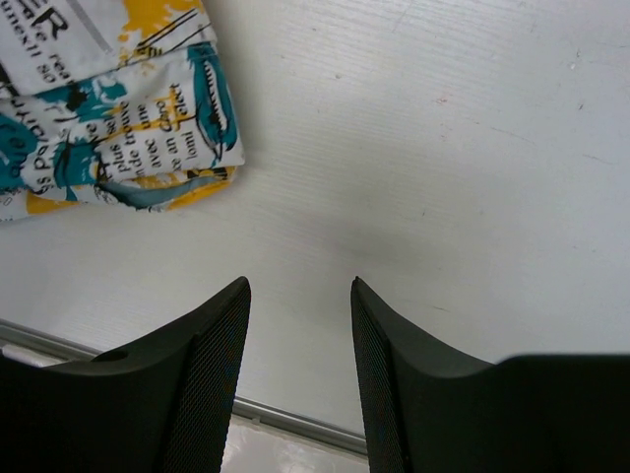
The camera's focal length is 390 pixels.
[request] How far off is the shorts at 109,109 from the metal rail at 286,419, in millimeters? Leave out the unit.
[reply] 313
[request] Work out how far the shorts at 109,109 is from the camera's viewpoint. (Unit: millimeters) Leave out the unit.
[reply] 177
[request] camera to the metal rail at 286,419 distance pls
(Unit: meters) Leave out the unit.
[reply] 0.374
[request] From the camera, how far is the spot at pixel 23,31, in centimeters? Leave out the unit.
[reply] 15.5
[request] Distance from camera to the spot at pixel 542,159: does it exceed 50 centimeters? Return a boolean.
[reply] False
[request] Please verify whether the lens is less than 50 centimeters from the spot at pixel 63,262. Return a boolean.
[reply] True
